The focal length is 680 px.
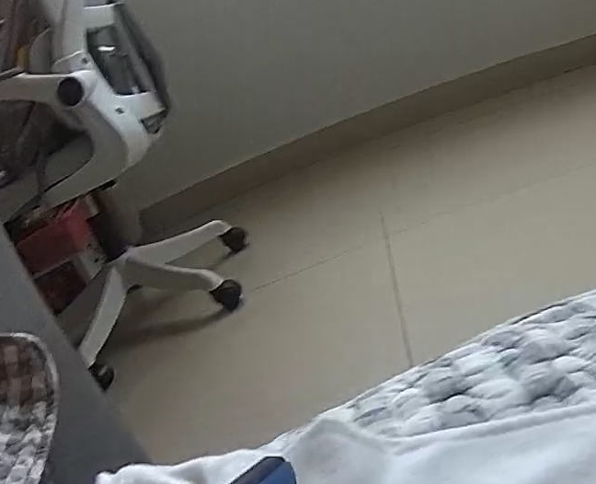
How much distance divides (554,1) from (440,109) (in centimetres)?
49.2

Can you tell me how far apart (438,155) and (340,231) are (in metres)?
0.38

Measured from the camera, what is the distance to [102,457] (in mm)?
774

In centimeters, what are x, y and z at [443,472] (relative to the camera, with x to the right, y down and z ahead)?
(4.7, 7.6, 21.5)

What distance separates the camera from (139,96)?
1.35 m

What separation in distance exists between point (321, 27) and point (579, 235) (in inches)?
45.52

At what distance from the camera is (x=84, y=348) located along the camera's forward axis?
139.6cm

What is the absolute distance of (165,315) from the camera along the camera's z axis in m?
1.58

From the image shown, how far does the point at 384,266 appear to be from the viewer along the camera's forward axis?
1.31m

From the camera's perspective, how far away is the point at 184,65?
2.04 metres

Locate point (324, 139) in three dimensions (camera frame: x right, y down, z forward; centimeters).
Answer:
(7.4, -31.4, 209.4)

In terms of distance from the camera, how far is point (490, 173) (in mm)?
1494

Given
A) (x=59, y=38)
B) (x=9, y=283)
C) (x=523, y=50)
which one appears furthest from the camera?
(x=523, y=50)

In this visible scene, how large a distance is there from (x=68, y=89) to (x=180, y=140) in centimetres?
95.8

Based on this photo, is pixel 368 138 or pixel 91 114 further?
pixel 368 138

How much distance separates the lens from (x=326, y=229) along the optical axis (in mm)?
1605

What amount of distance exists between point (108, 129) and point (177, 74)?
0.88m

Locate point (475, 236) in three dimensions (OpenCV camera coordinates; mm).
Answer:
(332, -13, 1262)

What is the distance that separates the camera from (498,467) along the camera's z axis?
0.21 meters

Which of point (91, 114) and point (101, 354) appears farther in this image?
point (101, 354)

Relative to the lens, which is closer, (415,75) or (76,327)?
(76,327)

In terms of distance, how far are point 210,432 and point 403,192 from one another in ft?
2.57

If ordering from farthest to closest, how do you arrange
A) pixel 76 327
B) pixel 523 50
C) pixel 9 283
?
1. pixel 523 50
2. pixel 76 327
3. pixel 9 283
